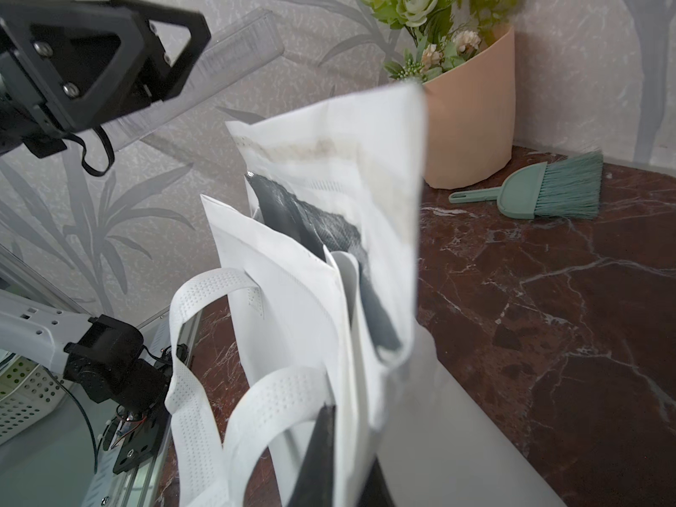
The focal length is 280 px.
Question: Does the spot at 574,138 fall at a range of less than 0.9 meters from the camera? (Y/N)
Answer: Y

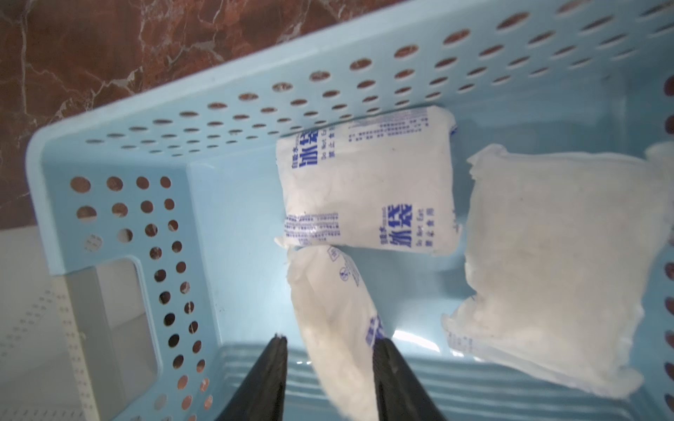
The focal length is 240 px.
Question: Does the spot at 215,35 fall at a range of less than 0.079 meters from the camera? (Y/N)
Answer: N

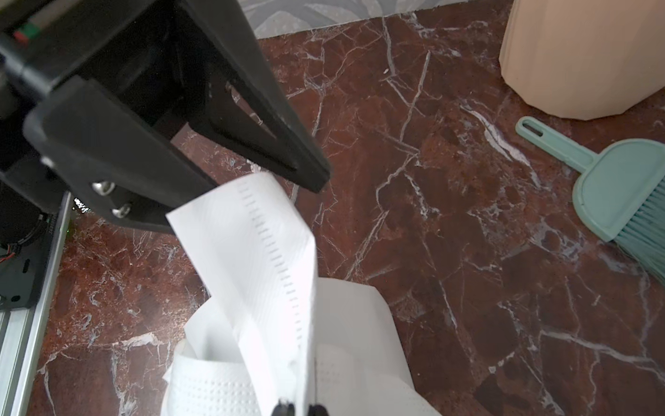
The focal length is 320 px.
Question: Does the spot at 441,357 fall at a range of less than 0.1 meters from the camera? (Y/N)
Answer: N

